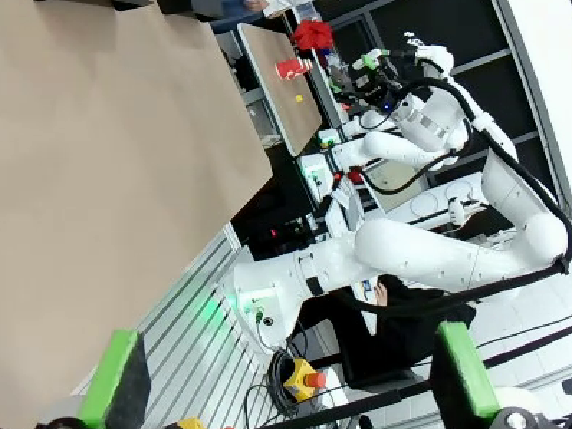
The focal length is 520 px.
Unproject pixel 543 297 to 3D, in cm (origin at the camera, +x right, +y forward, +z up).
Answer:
(186.1, 342.8, -61.7)

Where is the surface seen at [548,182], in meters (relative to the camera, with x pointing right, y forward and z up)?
(2.323, 4.219, 0.265)

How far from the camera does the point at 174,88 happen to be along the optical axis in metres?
0.868

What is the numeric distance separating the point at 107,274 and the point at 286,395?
28.93 inches

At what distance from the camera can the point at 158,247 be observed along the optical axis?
2.104 ft

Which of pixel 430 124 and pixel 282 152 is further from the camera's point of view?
pixel 282 152

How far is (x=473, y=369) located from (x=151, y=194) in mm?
589

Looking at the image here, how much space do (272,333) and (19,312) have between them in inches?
30.68

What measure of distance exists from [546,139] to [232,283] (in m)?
3.826

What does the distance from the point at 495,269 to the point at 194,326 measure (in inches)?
23.93

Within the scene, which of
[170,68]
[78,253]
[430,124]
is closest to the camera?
[78,253]

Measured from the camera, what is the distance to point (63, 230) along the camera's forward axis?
0.476 meters

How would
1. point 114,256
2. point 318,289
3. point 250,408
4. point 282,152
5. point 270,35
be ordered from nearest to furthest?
point 114,256, point 250,408, point 318,289, point 282,152, point 270,35

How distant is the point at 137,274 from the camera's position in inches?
22.58

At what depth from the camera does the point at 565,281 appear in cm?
345.7

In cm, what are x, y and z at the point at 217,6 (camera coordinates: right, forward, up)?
(-14.9, 105.7, 44.8)

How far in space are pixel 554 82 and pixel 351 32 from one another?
5.864ft

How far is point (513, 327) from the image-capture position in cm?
331.8

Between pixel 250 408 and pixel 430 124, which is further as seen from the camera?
pixel 430 124

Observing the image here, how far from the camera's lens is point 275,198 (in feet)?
6.986

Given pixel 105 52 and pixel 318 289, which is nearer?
pixel 105 52

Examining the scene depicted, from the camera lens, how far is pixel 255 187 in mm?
1094

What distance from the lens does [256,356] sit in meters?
1.092
